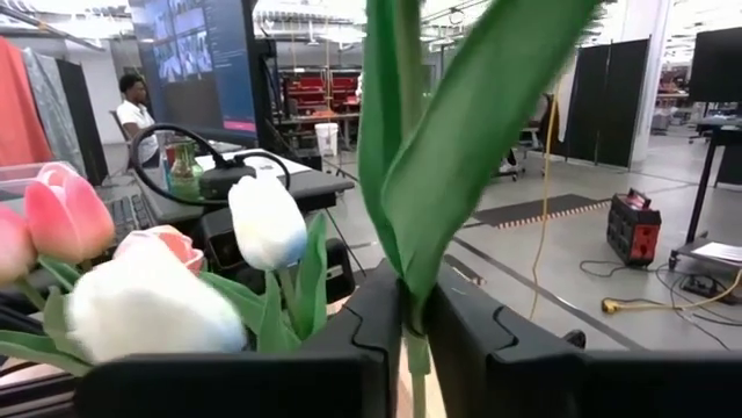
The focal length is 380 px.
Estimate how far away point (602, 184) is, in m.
4.694
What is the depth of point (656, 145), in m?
5.849
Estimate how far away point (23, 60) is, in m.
3.461
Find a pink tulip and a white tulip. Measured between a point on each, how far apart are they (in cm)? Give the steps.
Pink tulip: at (71, 222), depth: about 17.7 cm
White tulip: at (269, 224), depth: about 17.7 cm
Gap in the image plane: about 9.6 cm
Depth gap = 17.7 - 17.7 = 0.0 cm
Distance = sqrt(gap in the image plane^2 + depth gap^2) = sqrt(9.6^2 + 0.0^2) = 9.6 cm
